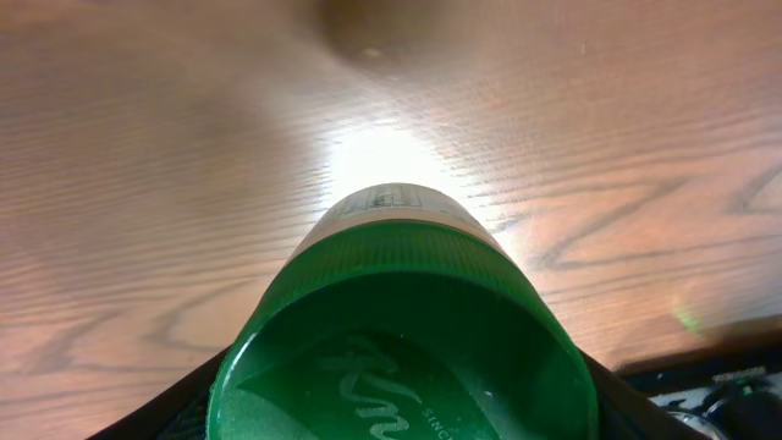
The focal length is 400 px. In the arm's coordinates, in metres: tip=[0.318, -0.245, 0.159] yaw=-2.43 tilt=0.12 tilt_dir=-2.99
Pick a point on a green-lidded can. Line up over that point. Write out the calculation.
Green-lidded can: pixel (403, 344)
Where the gripper would land: (366, 139)
Gap right in the image ≈ 0.001 m
Gap up in the image ≈ 0.027 m, after correcting for the viewing angle (in raw pixels, the point is below the landing spot)
Image right, in the arm's axes = (cos(yaw), sin(yaw)) = (cos(-2.43), sin(-2.43)) = (-0.757, -0.653)
Image up, in the arm's axes = (-sin(yaw), cos(yaw)) = (0.653, -0.757)
Move = gap right × image right + gap up × image up = 0.001 × (-0.757, -0.653) + 0.027 × (0.653, -0.757) = (0.017, -0.021) m
Goal = tip + move = (0.318, -0.245) + (0.017, -0.021) = (0.335, -0.266) m
Distance to move = √(0.017² + (-0.021)²) = 0.027 m
Lined up already (within 0.02 m)? 0.027 ≥ 0.02, so no
